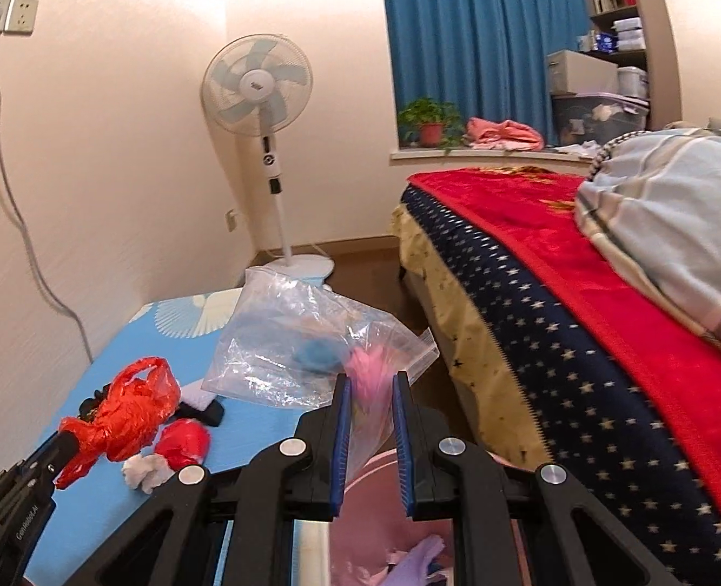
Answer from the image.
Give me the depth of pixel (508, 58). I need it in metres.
Approx. 1.755 m.
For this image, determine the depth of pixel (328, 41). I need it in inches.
Approx. 48.7 in.
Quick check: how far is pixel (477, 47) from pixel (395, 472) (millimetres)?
Approx. 2480 mm.
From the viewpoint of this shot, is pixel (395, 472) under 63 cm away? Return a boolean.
True
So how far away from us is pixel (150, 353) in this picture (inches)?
Approx. 20.2 in.
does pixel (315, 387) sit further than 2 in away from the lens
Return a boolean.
True
